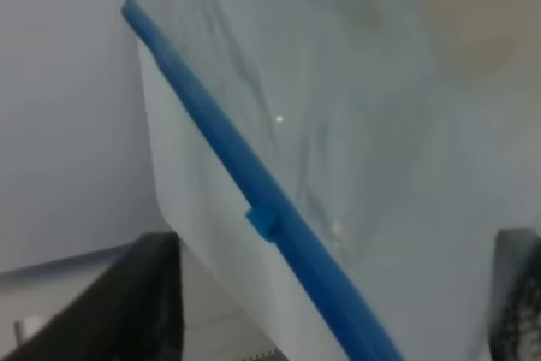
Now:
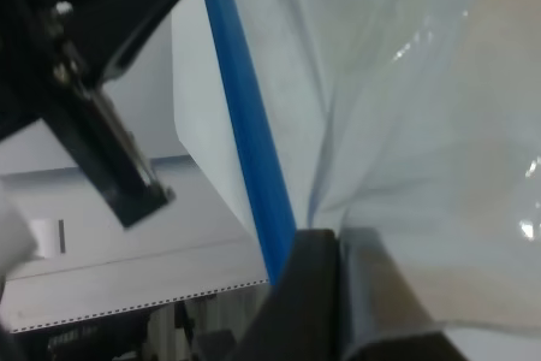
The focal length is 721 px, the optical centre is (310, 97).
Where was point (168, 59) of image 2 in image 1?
[146, 142]
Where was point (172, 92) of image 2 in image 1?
[153, 174]
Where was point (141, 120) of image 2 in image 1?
[125, 205]
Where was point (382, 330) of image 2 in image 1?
on the gripper
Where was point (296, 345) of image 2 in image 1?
on the gripper
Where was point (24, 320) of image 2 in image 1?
out of view
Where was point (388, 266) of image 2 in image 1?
on the gripper
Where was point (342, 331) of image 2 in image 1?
on the gripper
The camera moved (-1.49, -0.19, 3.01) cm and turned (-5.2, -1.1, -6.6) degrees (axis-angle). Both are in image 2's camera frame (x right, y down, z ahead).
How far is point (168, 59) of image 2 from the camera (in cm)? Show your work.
Same point in image 1: (146, 142)
Lens distortion: small
With the camera's turn undone = (146, 142) rotated by (5.2, 1.1, 6.6) degrees = (160, 58)
Parallax in x = 160 - 168 = -8 px, too small to triangulate
Depth by eye ~ 77.8 cm
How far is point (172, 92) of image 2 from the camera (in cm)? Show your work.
Same point in image 1: (153, 174)
Lens distortion: small
With the camera's turn undone = (153, 174) rotated by (5.2, 1.1, 6.6) degrees = (164, 91)
Parallax in x = 164 - 172 = -8 px, too small to triangulate
Depth by eye ~ 80.1 cm
